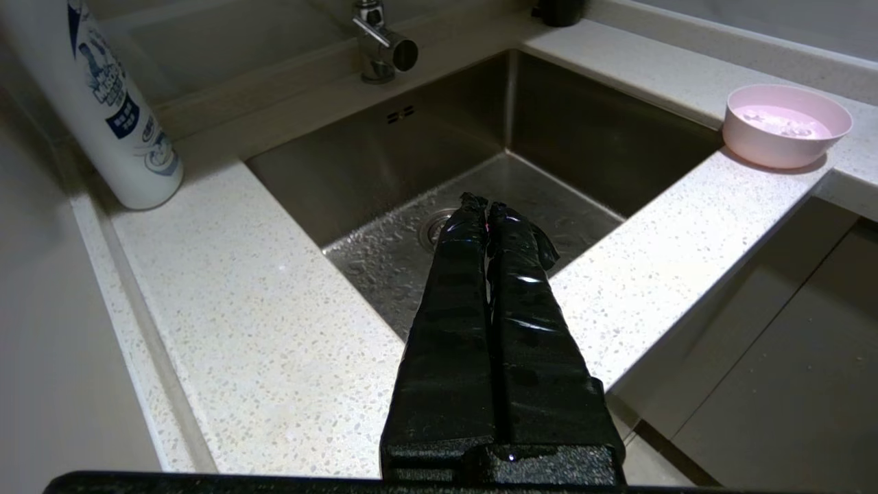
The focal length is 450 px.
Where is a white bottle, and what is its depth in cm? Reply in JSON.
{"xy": [50, 26], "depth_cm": 36.7}
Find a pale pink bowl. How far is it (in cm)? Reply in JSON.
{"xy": [787, 136], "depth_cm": 45.0}
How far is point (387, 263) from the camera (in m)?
0.694
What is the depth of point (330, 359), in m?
0.344
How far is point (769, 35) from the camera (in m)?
0.612
